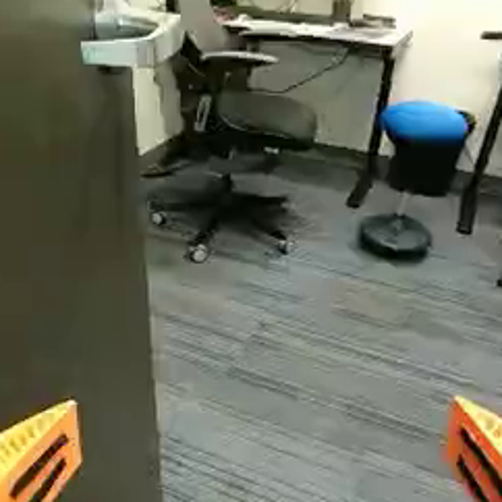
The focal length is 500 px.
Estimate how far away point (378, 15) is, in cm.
248.8
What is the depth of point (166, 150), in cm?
282.5
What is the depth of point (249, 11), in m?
2.544
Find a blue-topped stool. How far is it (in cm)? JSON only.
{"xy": [428, 133], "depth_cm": 174.8}
